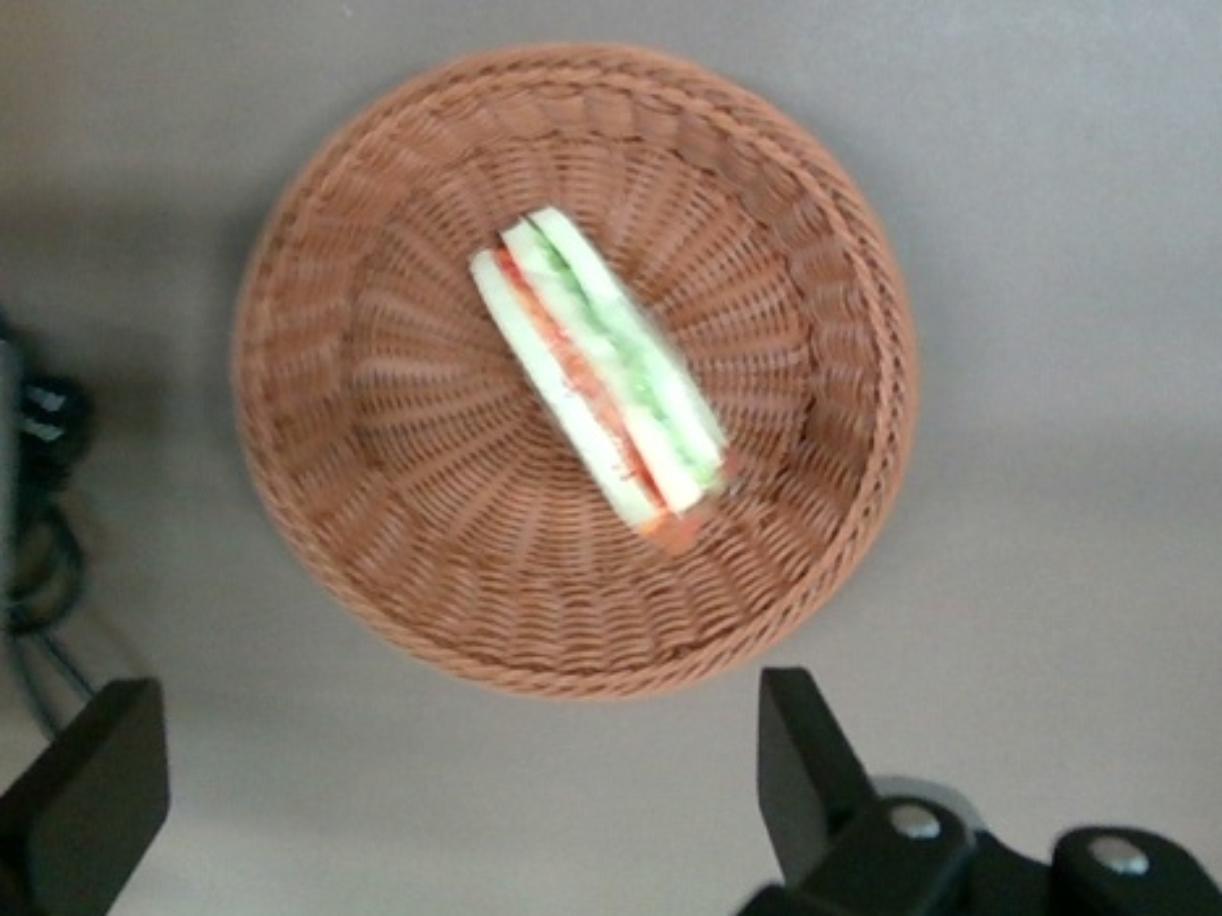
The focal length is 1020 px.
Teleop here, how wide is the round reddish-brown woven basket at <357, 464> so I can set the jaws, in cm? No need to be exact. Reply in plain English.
The round reddish-brown woven basket at <357, 464> is roughly 29 cm across.
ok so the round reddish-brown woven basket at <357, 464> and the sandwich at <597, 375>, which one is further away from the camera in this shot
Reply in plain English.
For the round reddish-brown woven basket at <357, 464> versus the sandwich at <597, 375>, the deeper object is the round reddish-brown woven basket.
